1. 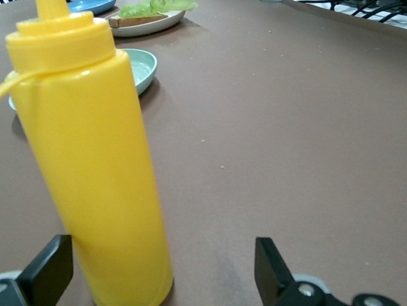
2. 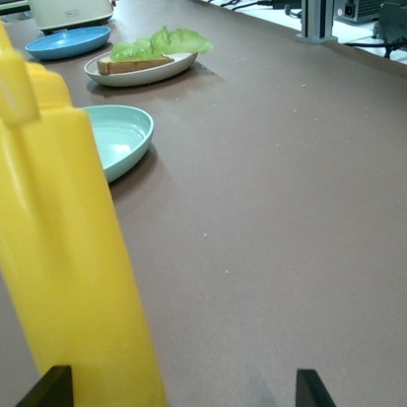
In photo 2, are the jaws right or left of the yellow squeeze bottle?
right
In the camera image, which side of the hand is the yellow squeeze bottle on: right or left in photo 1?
left
